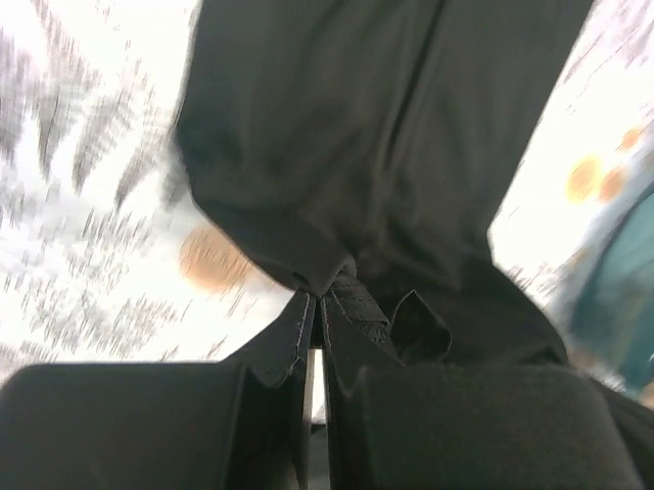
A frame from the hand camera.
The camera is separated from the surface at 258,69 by 19 centimetres.
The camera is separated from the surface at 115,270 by 20 centimetres.
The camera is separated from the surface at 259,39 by 18 centimetres.
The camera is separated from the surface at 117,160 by 18 centimetres.
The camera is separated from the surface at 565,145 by 29 centimetres.
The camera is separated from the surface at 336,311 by 12 centimetres.
